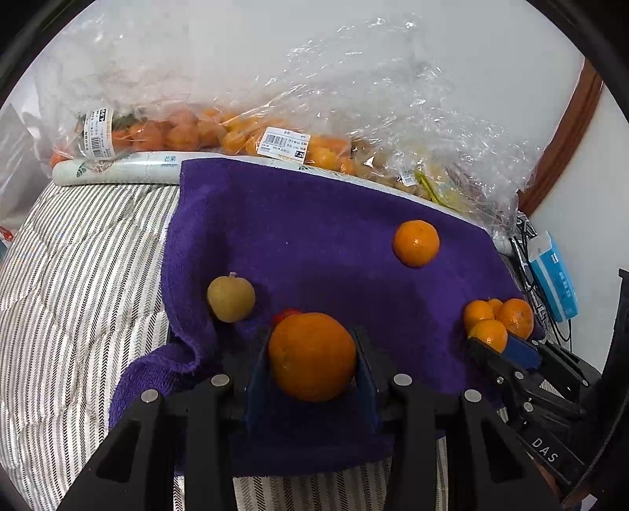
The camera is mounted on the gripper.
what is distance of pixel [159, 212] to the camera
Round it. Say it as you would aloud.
eighteen centimetres

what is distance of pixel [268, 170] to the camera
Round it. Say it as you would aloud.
nineteen centimetres

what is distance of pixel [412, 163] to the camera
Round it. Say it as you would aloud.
twenty-six centimetres

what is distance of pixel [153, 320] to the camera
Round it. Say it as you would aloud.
thirteen centimetres

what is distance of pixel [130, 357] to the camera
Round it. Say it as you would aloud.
eleven centimetres

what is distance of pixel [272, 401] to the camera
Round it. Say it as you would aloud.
twelve centimetres

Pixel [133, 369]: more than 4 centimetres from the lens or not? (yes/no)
yes

